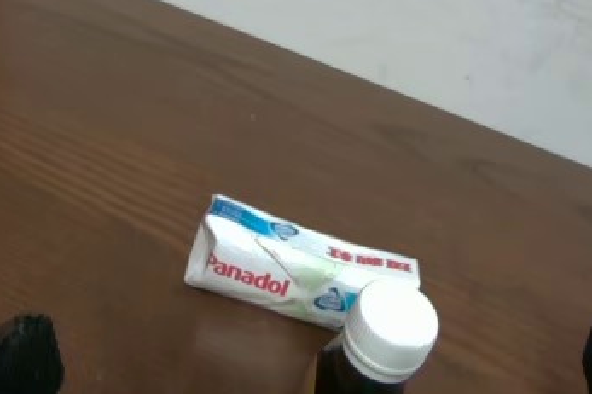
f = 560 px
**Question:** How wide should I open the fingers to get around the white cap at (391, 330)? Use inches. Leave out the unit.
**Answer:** 1.1

